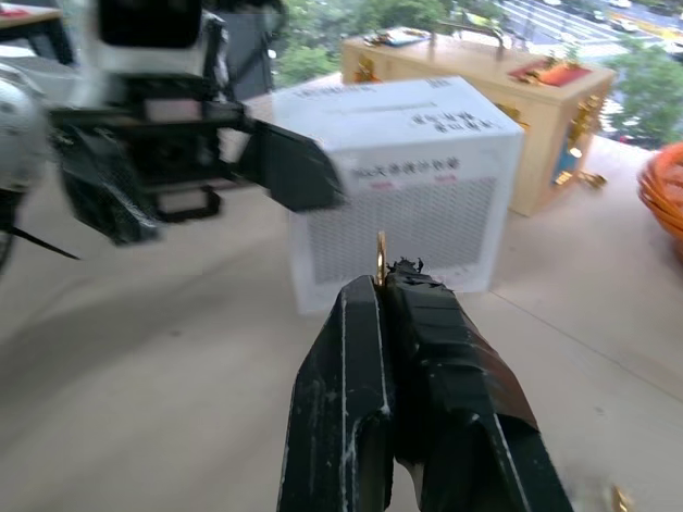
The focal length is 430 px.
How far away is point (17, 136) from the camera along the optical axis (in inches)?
8.91

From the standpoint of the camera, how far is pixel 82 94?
0.592 feet

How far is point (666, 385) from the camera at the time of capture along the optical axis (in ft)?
0.97

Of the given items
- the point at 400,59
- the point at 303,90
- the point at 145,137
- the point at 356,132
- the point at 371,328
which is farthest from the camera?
the point at 400,59

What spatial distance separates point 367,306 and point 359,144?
21.5 centimetres

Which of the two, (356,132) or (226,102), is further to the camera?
(356,132)

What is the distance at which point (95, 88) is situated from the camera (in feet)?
0.58

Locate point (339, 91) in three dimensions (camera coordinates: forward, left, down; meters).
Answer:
(0.350, 0.001, -0.134)

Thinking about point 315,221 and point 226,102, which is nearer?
point 226,102

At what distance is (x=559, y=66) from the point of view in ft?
1.43

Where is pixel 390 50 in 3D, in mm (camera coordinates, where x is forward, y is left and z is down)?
(508, -58, -243)

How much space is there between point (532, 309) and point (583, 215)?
16.3cm

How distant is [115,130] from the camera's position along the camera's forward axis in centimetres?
16.7

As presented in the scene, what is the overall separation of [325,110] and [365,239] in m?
0.10

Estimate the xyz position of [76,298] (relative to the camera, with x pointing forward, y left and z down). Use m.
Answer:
(0.369, 0.231, 0.037)

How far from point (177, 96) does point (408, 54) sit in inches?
14.84

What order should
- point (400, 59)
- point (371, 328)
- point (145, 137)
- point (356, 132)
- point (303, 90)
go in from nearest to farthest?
1. point (371, 328)
2. point (145, 137)
3. point (356, 132)
4. point (303, 90)
5. point (400, 59)

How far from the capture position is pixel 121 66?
17.2 cm

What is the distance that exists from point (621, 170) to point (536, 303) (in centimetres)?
27.8

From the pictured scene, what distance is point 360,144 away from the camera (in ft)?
0.91

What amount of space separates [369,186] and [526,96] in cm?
20.4

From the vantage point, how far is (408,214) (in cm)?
31.1

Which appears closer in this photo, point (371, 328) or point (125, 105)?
point (371, 328)
